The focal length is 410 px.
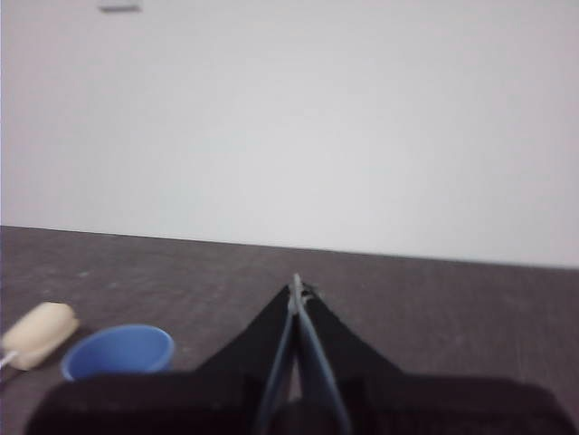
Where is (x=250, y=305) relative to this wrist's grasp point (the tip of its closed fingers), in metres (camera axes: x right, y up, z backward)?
(-0.071, -0.111, -0.488)

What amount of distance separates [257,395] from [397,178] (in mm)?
726

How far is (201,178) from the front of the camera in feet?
2.74

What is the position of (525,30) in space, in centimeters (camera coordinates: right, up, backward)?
(36.1, 29.4, -64.6)

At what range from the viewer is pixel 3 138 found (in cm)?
88.5

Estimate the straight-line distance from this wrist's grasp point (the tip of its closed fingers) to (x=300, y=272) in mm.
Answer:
605

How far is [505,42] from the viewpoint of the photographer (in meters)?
0.66

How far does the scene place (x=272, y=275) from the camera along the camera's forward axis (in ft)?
2.38

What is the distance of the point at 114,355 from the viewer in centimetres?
36.6

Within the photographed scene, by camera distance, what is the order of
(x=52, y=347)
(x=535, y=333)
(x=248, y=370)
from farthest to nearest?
(x=535, y=333)
(x=52, y=347)
(x=248, y=370)

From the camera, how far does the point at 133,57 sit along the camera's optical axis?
2.552 ft

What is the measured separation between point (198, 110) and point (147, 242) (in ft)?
1.00

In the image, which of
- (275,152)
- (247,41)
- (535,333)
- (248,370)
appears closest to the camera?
(248,370)

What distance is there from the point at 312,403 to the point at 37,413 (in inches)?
2.10

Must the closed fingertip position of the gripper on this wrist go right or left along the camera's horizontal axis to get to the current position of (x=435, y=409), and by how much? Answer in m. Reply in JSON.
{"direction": "right", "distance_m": 0.018}

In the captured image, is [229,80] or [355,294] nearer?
[355,294]

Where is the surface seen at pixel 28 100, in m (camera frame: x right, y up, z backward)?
(-0.554, 0.240, -0.845)

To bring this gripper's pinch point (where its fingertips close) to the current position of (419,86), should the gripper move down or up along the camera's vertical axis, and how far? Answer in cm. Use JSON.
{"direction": "up", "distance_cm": 24.8}

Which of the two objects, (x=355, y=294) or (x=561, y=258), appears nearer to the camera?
(x=355, y=294)

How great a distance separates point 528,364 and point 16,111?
1.02 meters

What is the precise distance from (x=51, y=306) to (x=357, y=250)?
0.53 m

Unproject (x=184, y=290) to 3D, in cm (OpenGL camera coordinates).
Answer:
(-18.4, -12.1, -66.8)

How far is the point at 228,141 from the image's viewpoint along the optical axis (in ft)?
2.62

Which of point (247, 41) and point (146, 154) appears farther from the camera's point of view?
point (146, 154)

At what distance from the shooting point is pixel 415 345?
52.9cm

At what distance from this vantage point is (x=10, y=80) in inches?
33.03

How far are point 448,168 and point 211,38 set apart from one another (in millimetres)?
488
